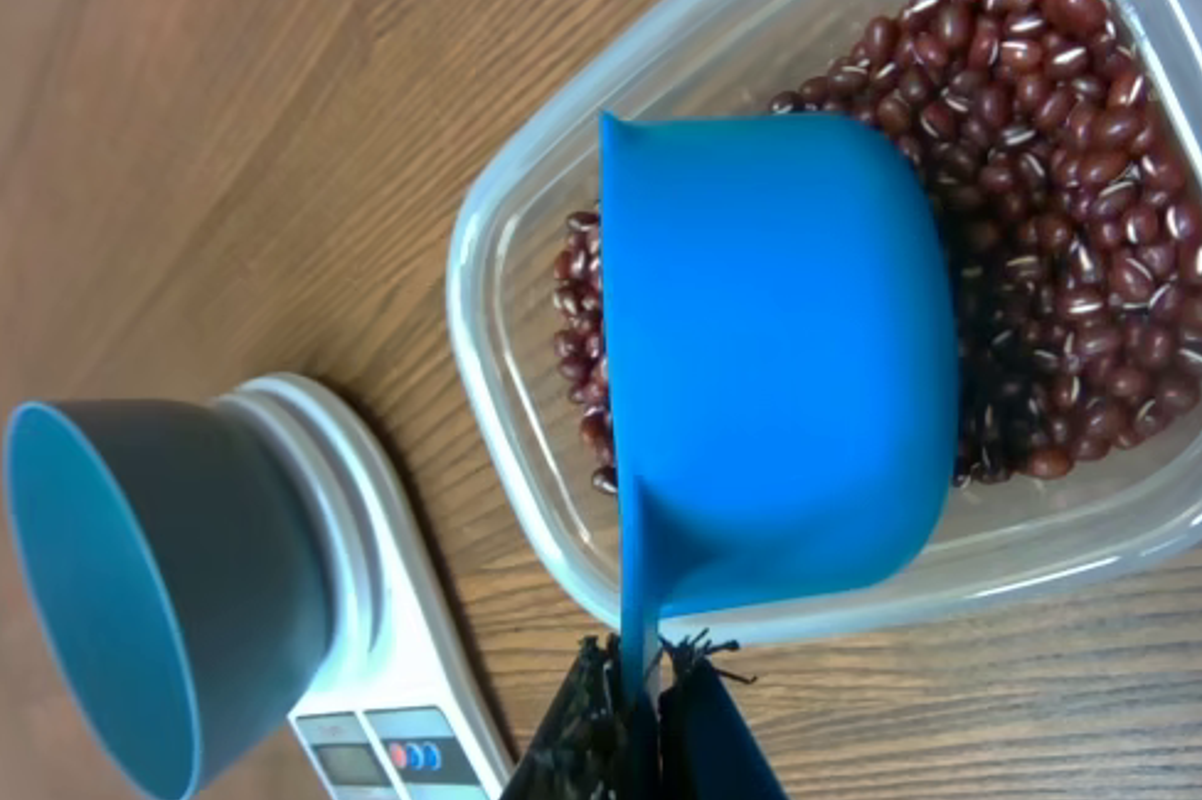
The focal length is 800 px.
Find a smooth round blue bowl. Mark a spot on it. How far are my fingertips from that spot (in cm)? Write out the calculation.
Where the fingertips would meet: at (663, 695), depth ≈ 9.5 cm
Smooth round blue bowl: at (166, 540), depth ≈ 26.2 cm
Ahead = object depth - fingertip depth = 26.2 - 9.5 = 16.7 cm
Right of the fingertips ≈ -16.5 cm
Down from the fingertips ≈ 1.1 cm
Distance = √(ahead² + right² + down²) = √(16.7² + (-16.5)² + 1.1²) = 23.5 cm
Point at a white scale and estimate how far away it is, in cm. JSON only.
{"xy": [390, 717], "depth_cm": 35.7}
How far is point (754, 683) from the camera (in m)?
0.255
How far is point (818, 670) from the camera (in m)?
0.240
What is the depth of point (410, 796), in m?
0.369
